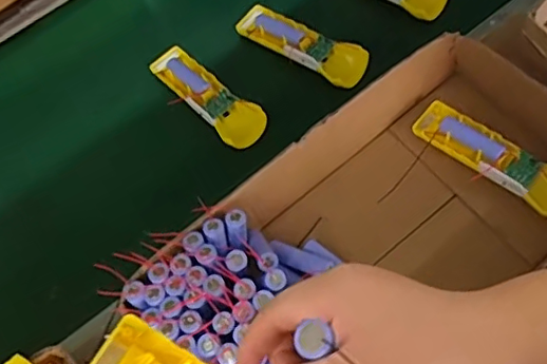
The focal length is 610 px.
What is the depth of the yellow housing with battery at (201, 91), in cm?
68.0
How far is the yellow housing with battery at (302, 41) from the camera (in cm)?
69.8
